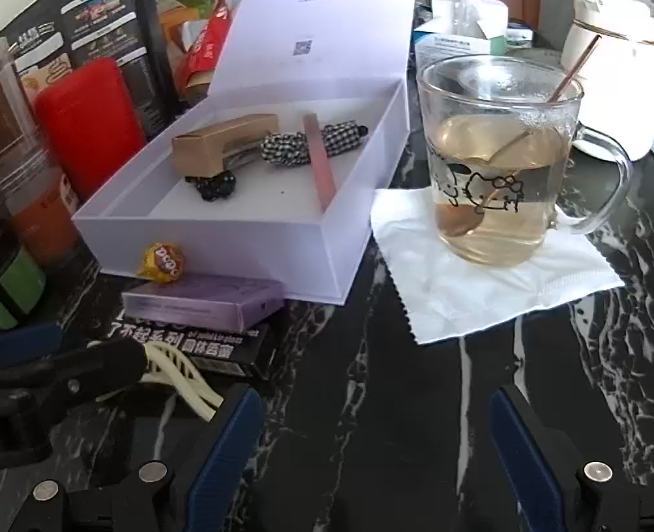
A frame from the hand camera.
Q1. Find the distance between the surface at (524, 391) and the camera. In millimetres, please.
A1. 167 mm

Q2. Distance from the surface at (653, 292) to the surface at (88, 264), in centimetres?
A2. 44.2 cm

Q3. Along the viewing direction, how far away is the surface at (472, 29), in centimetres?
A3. 39.5 cm

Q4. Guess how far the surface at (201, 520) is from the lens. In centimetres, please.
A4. 7.0 cm

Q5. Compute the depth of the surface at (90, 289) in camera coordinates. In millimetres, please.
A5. 298 mm

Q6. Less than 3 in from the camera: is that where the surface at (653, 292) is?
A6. No

